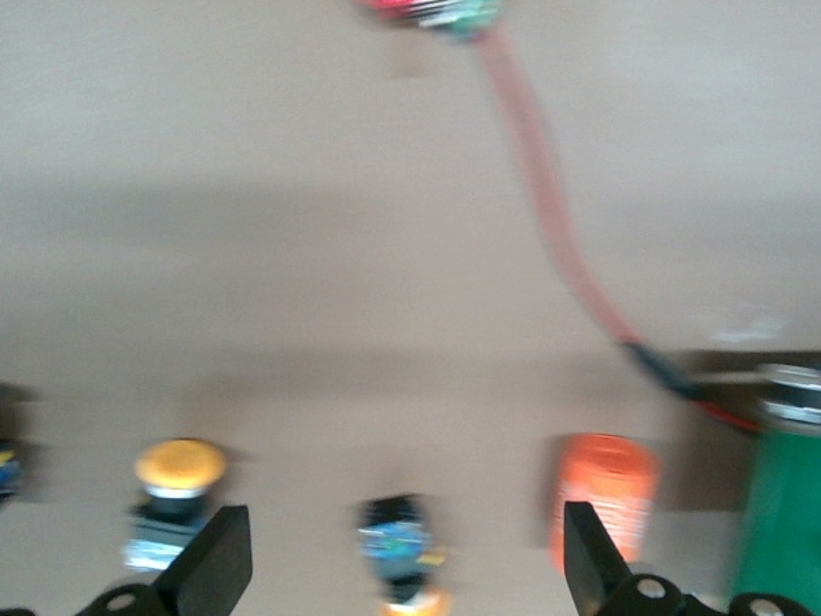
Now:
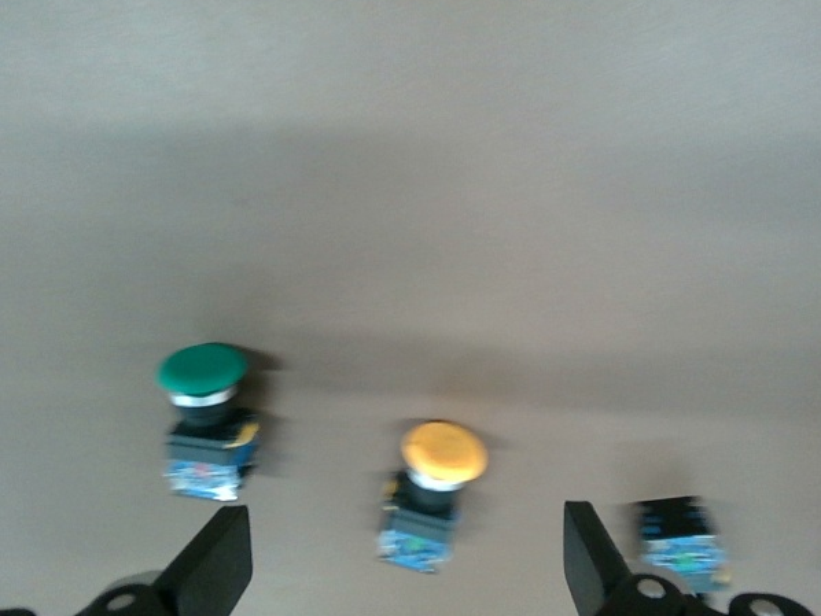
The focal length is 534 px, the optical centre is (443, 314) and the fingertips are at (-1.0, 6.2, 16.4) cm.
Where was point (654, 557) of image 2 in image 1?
[371, 546]
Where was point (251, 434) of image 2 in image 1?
[5, 461]
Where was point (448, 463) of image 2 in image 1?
[180, 472]
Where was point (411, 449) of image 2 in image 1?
[147, 464]
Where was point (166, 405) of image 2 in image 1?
out of view
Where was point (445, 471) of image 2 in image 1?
[175, 480]
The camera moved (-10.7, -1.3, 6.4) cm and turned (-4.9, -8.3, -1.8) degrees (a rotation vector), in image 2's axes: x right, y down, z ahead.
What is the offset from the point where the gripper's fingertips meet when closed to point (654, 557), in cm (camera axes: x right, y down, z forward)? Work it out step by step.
Same point in image 1: (371, 546)
Lens distortion: small
Corrected for the turn = (371, 546) rotated by (4.9, 8.3, 1.8) degrees = (444, 491)
Shift in x = 444 - 654 = -210 px
Pixels from centre = 444 - 443 = 1 px
Depth = (focal length · move right - pixels from centre · move ahead) / shift = (534 · (-10.7) - 1 · 6.4) / (-210) = (-5713.8 - 6.4) / (-210) = -5720.2 / (-210) = 27.2 cm
Right of the camera = (x - centre x) · depth / focal length = (654 - 443) · 27.2 / 534 = 10.7 cm
Down from the camera = (y - centre y) · depth / focal length = (557 - 314) · 27.2 / 534 = 12.4 cm
From the fingertips = (right, down, depth) - fingertips = (10.7, 12.4, 27.2) - (-1.0, 6.2, 16.4) = (11.7, 6.2, 10.8) cm
Is that point where the fingertips would close? no
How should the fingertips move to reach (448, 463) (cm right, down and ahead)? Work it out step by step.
Same point in image 1: (180, 472)
Lens distortion: small
Corrected for the turn = (180, 472) rotated by (4.9, 8.3, 1.8) degrees = (271, 409)
Shift in x = 271 - 448 = -177 px
Pixels from centre = 271 - 443 = -172 px
Depth = (focal length · move right - pixels from centre · move ahead) / shift = (534 · (-10.7) - (-172) · 6.4) / (-177) = (-5713.8 - (-1100.8)) / (-177) = -4613 / (-177) = 26.1 cm
Right of the camera = (x - centre x) · depth / focal length = (448 - 443) · 26.1 / 534 = 0.2 cm
Down from the camera = (y - centre y) · depth / focal length = (463 - 314) · 26.1 / 534 = 7.3 cm
From the fingertips = (right, down, depth) - fingertips = (0.2, 7.3, 26.1) - (-1.0, 6.2, 16.4) = (1.2, 1.1, 9.7) cm
Is that point where the fingertips would close? no
